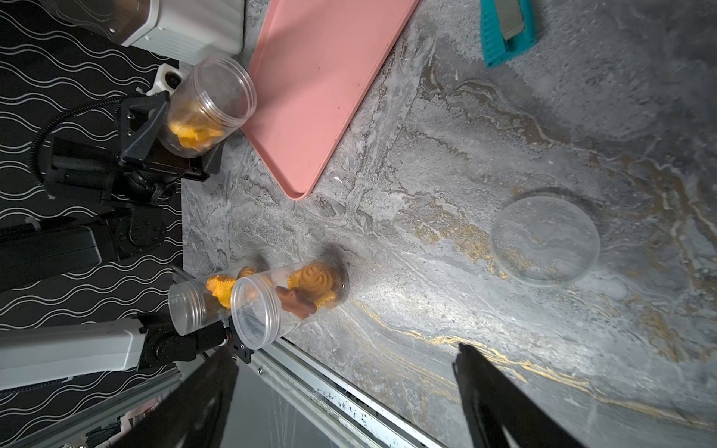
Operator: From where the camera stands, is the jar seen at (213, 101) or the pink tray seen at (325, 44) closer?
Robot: The jar is closer to the camera.
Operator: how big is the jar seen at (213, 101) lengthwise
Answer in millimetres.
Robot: My estimate is 134mm.
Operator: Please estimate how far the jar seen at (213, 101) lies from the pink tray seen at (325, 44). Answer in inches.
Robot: 6.0in or so.
